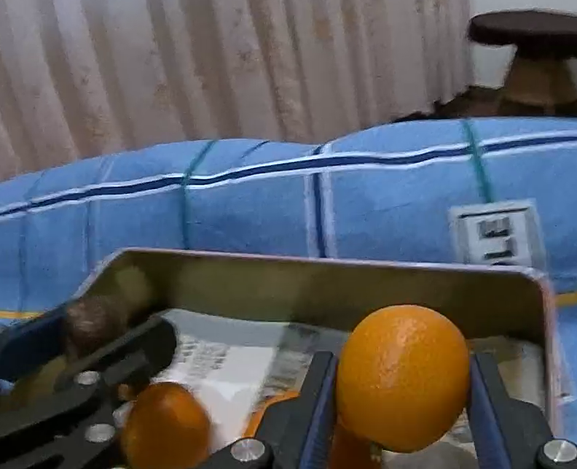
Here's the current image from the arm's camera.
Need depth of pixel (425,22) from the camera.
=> 1830 mm
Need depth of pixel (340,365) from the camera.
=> 109 mm
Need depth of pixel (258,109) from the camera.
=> 1339 mm
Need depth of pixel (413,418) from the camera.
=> 96 mm
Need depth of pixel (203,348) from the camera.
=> 211 mm
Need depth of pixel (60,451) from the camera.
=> 84 mm
